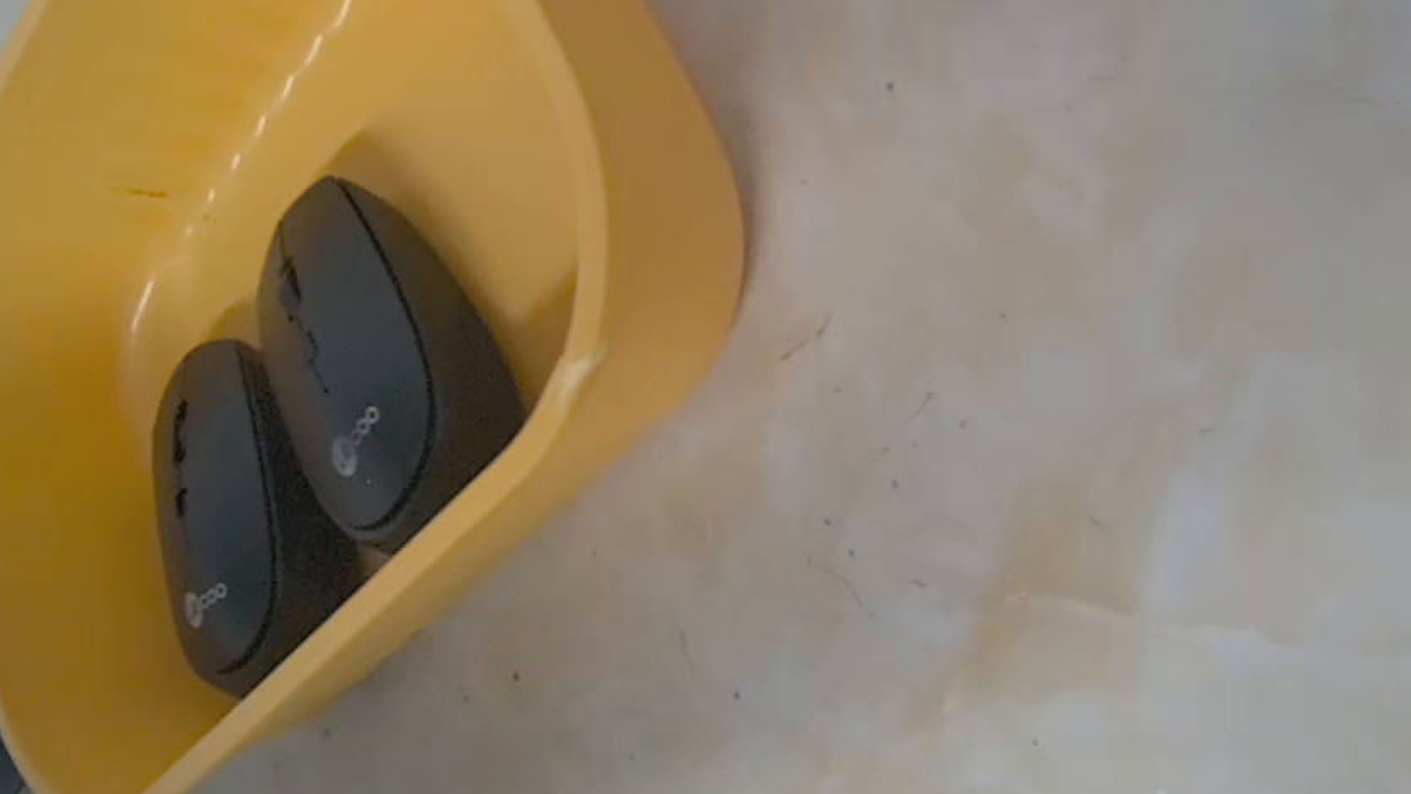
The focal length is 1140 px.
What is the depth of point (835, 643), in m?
0.24
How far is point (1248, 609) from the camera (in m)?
0.20
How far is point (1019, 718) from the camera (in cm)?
22.1
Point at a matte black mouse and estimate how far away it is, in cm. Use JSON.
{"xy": [390, 373], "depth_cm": 26.0}
